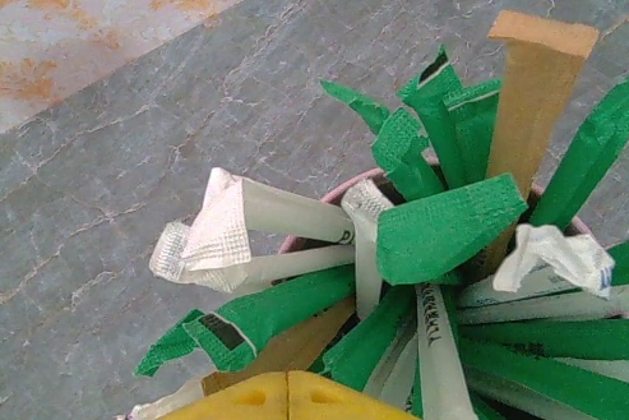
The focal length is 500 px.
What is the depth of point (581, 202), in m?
0.126
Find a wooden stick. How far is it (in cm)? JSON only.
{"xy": [547, 50], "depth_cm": 7.6}
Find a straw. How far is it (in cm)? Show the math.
Location: (429, 235)
Opposite edges: (378, 254), (525, 209)
Size in pixels = sqrt((525 - 378)**2 + (254 - 209)**2) = 154 px
True size ~ 2.6 cm
Distance from the camera = focal length * true size / size in pixels = 500 * 2.6 / 154 = 8.4 cm
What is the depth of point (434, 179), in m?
0.116
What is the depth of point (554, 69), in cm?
7.8
